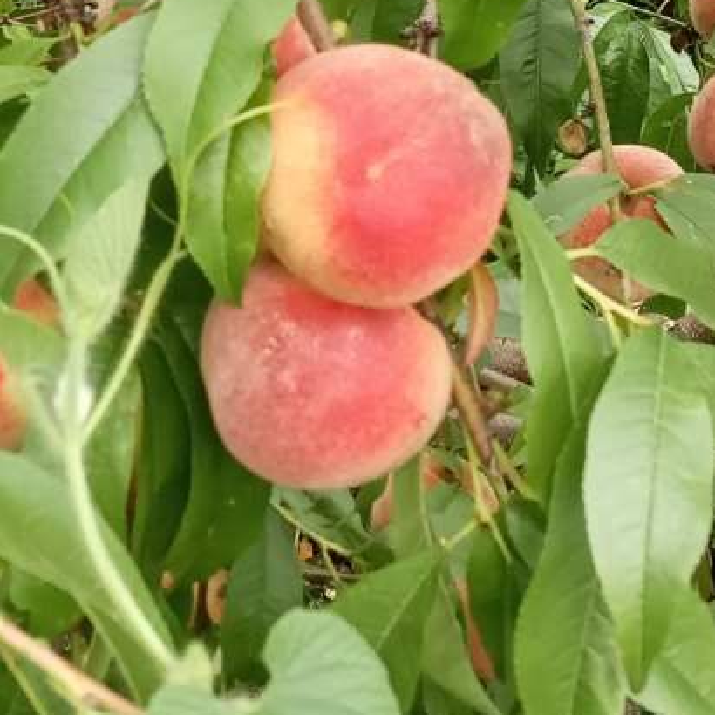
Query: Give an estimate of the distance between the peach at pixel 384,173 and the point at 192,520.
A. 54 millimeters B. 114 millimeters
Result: B.
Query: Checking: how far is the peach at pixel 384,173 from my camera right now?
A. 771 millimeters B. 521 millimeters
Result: B.
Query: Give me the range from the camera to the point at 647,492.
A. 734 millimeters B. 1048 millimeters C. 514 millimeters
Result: C.
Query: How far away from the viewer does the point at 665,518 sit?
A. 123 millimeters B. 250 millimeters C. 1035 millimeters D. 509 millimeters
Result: D.
